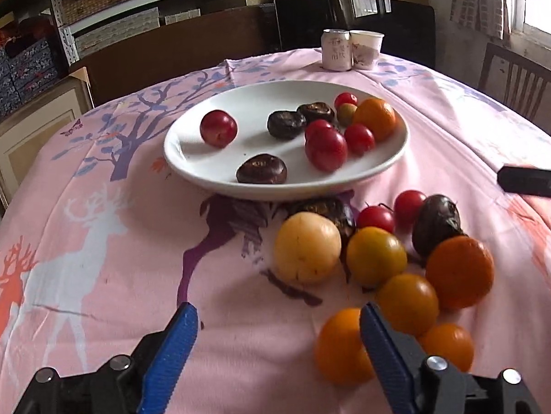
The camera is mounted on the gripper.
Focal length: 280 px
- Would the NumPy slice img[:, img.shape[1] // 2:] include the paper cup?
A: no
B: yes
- B: yes
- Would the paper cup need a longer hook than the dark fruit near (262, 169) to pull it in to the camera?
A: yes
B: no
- A: yes
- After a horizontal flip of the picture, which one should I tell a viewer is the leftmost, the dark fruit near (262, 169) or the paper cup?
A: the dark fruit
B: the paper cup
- B: the paper cup
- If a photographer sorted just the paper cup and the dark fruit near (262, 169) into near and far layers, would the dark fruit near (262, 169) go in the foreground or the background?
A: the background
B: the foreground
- B: the foreground
